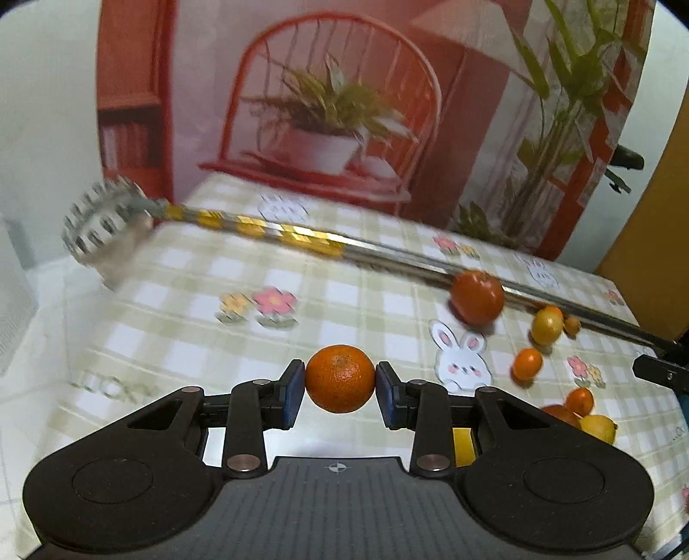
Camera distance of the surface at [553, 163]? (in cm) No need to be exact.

58 cm

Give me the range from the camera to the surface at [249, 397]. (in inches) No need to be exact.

4 in

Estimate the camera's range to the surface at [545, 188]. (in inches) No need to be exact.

25 in

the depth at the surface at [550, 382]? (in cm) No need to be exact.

31 cm

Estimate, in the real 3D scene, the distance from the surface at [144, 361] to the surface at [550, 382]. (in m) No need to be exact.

0.43 m

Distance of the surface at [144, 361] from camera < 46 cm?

Yes

